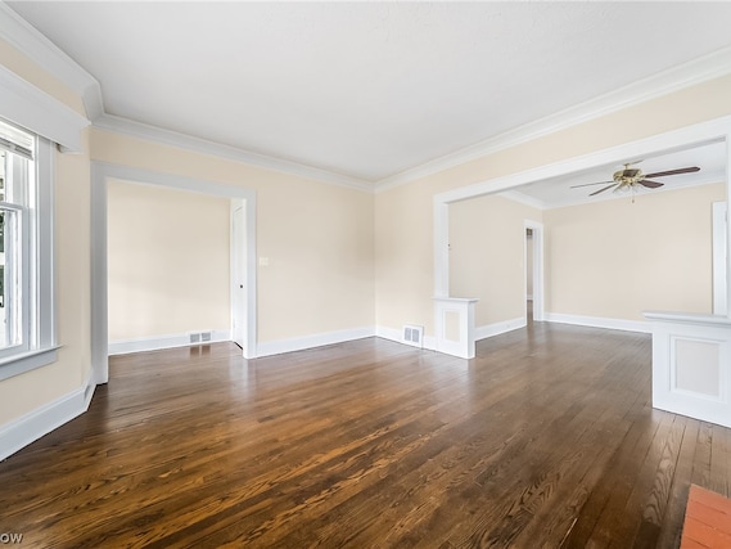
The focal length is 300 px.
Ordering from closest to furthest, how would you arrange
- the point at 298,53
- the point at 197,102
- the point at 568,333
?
the point at 298,53 → the point at 197,102 → the point at 568,333

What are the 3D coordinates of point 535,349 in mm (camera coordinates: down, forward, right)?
(1085, 4448, 2462)

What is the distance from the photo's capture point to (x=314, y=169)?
4454 millimetres

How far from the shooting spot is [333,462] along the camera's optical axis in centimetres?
178

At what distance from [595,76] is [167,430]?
13.9 ft

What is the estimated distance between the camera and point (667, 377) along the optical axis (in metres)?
2.51

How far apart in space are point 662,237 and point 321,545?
276 inches

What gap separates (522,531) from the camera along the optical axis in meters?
1.32

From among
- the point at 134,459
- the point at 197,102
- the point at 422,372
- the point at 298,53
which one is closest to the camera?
the point at 134,459

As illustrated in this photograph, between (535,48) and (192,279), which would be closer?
(535,48)

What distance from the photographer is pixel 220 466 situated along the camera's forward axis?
1726 millimetres

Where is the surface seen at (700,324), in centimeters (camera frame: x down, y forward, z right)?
(38, 235, 254)

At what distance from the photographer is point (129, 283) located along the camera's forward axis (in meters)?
4.05

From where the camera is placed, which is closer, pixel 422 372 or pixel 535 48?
pixel 535 48

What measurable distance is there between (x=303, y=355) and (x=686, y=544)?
11.7 feet

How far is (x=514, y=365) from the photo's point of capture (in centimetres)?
366

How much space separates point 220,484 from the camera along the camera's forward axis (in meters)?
1.58

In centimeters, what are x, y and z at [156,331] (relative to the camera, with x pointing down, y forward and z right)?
(81, 423, -303)

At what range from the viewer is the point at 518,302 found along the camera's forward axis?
6234mm

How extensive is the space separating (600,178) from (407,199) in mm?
3197

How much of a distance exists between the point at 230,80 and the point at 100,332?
8.83 ft

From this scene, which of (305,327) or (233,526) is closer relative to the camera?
(233,526)

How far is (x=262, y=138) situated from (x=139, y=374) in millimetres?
2979
